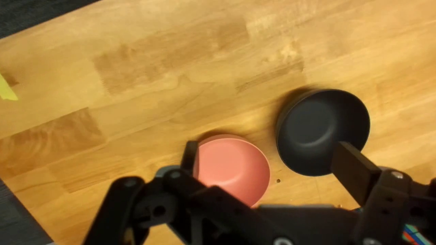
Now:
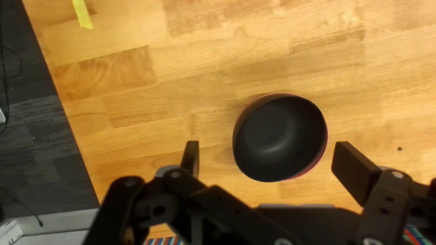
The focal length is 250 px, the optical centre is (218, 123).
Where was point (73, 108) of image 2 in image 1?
[18, 183]
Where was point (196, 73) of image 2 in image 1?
[146, 126]
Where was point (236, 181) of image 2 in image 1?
hidden
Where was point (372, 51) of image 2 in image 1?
[313, 79]
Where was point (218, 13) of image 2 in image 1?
[157, 65]
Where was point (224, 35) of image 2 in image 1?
[168, 86]
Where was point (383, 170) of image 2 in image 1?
on the gripper
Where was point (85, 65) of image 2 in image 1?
[20, 138]
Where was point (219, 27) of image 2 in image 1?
[161, 78]
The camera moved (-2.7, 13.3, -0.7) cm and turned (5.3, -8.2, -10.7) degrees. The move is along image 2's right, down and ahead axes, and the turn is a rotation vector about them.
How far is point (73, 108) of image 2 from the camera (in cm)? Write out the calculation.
Same point in image 1: (18, 183)
Lens distortion: small
Corrected for the turn = (18, 183) rotated by (-5.3, 8.2, 10.7) degrees = (59, 168)
Disparity in y = 168 - 108 = 60 px
Pixels from centre = 168 - 123 = 45 px
Depth = (focal length * move down - pixels from centre * move ahead) / disparity = (250 * 13.3 - 45 * (-0.7)) / 60 = (3325 - (-31.5)) / 60 = 3356.5 / 60 = 55.9 cm
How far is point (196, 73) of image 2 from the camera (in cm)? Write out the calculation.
Same point in image 1: (146, 126)
Lens distortion: small
Corrected for the turn = (146, 126) rotated by (-5.3, 8.2, 10.7) degrees = (182, 139)
Disparity in y = 139 - 73 = 66 px
Pixels from centre = 139 - 123 = 16 px
Depth = (focal length * move down - pixels from centre * move ahead) / disparity = (250 * 13.3 - 16 * (-0.7)) / 66 = (3325 - (-11.2)) / 66 = 3336.2 / 66 = 50.5 cm
